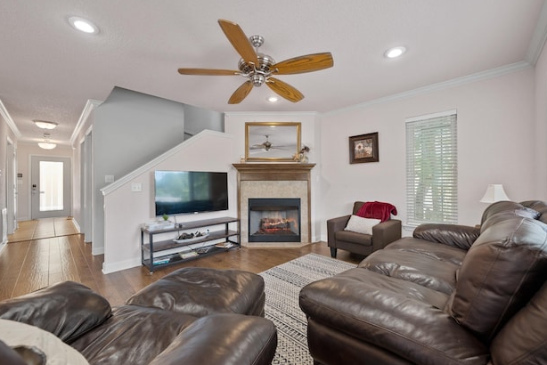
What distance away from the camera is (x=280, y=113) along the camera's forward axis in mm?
4350

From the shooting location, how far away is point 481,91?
2.89m

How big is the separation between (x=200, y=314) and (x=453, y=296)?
47.6 inches

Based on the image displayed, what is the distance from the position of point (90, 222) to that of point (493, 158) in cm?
632

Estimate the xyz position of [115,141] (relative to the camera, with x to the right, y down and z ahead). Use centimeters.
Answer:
(-258, -66, 383)

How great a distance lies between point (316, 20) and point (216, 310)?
2192 millimetres

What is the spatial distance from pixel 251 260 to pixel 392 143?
9.14 ft

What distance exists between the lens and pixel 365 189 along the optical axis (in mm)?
3984

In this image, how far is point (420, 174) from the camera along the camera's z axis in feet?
11.2

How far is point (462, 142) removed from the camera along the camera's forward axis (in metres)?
3.03

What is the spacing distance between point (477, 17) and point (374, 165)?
226cm

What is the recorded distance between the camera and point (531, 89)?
2.58 metres

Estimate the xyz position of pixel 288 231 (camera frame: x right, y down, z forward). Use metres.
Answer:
(0.28, 0.92, 4.47)

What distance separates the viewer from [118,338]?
3.26 ft

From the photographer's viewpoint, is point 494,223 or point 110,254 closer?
point 494,223

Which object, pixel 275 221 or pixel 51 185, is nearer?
pixel 275 221

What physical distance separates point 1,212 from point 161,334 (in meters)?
5.29

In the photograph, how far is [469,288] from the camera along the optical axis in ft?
2.83

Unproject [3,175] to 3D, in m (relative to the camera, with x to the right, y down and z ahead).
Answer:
(-4.95, -0.13, 4.31)

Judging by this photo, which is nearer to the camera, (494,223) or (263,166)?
(494,223)

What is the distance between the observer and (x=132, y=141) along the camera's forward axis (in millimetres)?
4001

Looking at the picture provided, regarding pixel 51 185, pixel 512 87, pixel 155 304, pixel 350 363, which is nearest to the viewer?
pixel 350 363

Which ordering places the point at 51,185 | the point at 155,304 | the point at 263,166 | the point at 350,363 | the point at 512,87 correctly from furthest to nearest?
the point at 51,185 > the point at 263,166 > the point at 512,87 > the point at 155,304 > the point at 350,363
